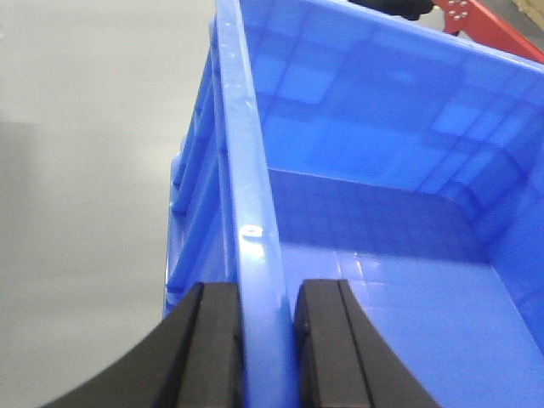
Prompt: Tell me the depth offset from point [414, 31] to point [301, 219].
Response: 6.1 cm.

Prompt: Which is nearer in depth, point [278, 351] or point [376, 153]?
Response: Point [278, 351].

Prompt: For point [317, 303] and point [531, 186], which is farther from the camera?
Response: Point [531, 186].

Prompt: Report the depth value at point [537, 315].
Response: 38.3 cm.

Prompt: how far apart point [317, 303] and point [278, 351]
Response: 1.6 cm.

Prompt: What's the spatial distance between point [537, 315] and point [414, 31]?
Response: 27.9 cm.

